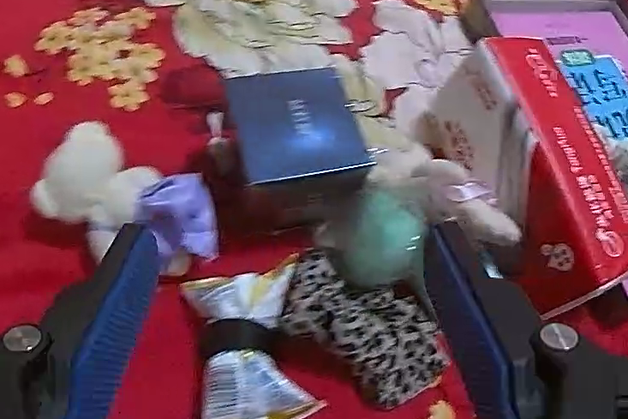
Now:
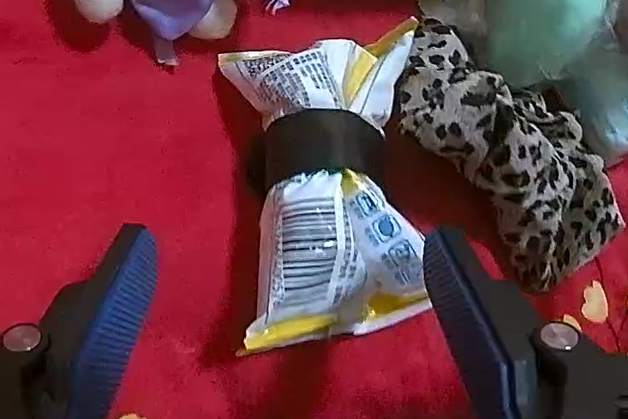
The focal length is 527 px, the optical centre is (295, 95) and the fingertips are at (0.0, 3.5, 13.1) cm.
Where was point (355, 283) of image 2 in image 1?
[253, 405]
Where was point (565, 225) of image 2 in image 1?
[403, 368]
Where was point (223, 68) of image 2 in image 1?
[183, 292]
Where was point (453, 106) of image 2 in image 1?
[303, 312]
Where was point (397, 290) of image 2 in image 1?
[281, 408]
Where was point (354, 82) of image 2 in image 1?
[255, 298]
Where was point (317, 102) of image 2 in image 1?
[229, 314]
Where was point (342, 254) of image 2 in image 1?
[242, 391]
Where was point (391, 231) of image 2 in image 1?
[270, 378]
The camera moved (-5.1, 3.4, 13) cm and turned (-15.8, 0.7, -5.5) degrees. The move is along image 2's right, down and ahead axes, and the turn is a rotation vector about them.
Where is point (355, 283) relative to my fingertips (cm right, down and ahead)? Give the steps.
In image 1: (253, 405)
Lens distortion: too large to triangulate
Estimated depth ≈ 12.9 cm
Right of the camera ≈ 1.5 cm
Down from the camera ≈ 4.8 cm
Offset = (right, down, depth) - fingertips = (1.5, 4.8, 12.9) - (0.0, 3.5, 13.1) = (1.5, 1.3, -0.2) cm
Is that point where the fingertips would close? maybe
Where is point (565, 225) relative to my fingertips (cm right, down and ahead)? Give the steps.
In image 1: (403, 368)
Lens distortion: too large to triangulate
Estimated depth ≈ 16.6 cm
Right of the camera ≈ 9.6 cm
Down from the camera ≈ 4.6 cm
Offset = (right, down, depth) - fingertips = (9.6, 4.6, 16.6) - (0.0, 3.5, 13.1) = (9.6, 1.1, 3.5) cm
Is that point where the fingertips would close? no
